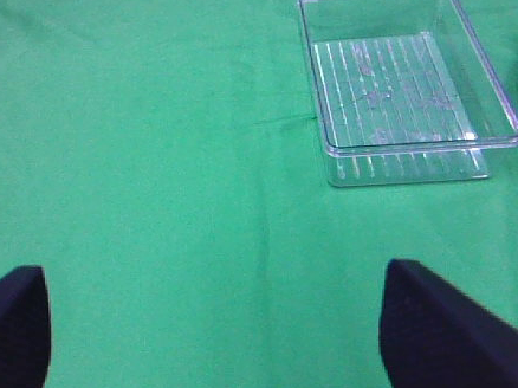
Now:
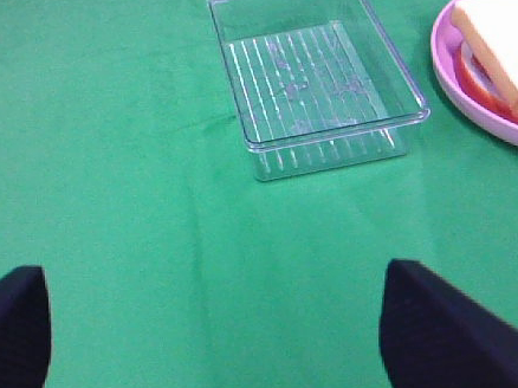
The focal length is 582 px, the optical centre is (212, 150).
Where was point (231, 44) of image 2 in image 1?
[315, 45]
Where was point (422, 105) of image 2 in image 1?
[516, 129]
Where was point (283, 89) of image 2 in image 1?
[365, 96]
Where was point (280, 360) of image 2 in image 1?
[339, 369]
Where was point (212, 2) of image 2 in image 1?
[302, 1]
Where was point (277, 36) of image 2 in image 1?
[364, 41]
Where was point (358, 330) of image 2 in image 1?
hidden
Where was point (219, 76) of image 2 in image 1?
[300, 75]
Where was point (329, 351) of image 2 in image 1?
hidden
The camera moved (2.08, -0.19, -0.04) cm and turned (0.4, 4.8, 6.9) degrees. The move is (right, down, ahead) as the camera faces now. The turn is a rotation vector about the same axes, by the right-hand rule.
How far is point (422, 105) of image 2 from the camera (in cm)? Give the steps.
Same point in image 1: (516, 129)
Lens distortion: small
With the camera's turn undone = (516, 129) rotated by (-0.4, -4.8, -6.9) degrees = (452, 102)
Shift in x = 452 - 422 = 30 px
Pixels from centre = 452 - 212 = 240 px
Depth = (focal length * move right - pixels from centre * move ahead) / shift = (582 * 2.08 - 240 * (-0.04)) / 30 = (1210.56 - (-9.6)) / 30 = 1220.16 / 30 = 40.7 cm
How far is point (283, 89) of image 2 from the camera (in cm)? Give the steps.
Same point in image 1: (365, 96)
Lens distortion: small
With the camera's turn undone = (365, 96) rotated by (-0.4, -4.8, -6.9) degrees = (307, 86)
Shift in x = 307 - 283 = 24 px
Pixels from centre = 307 - 212 = 95 px
Depth = (focal length * move right - pixels from centre * move ahead) / shift = (582 * 2.08 - 95 * (-0.04)) / 24 = (1210.56 - (-3.8)) / 24 = 1214.36 / 24 = 50.6 cm
